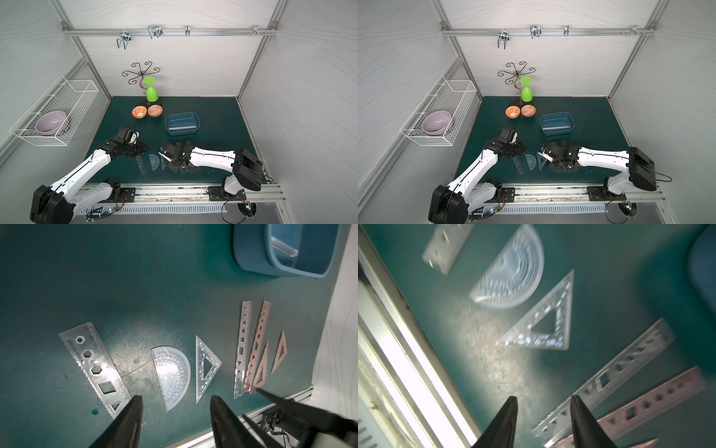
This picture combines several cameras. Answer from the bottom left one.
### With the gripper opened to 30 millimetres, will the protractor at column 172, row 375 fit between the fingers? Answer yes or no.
no

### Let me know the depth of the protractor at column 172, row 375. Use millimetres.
200 millimetres

